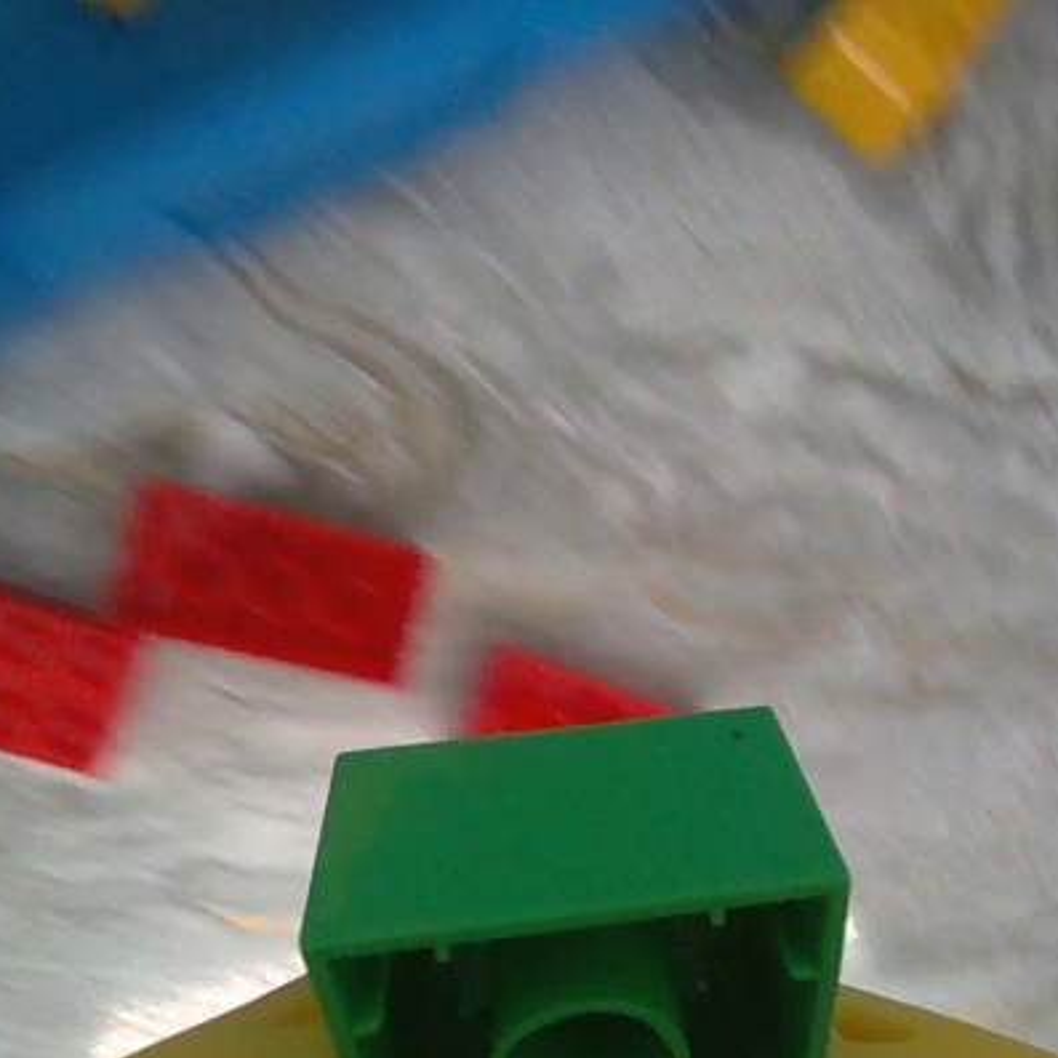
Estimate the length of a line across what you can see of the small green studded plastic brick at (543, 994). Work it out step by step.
Real span ~ 3.1 cm
Edges: (318, 994), (835, 994)
Span in pixels = 835 - 318 = 517 px
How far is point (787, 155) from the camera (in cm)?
26.3
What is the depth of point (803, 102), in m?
0.261
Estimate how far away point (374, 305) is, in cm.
24.2
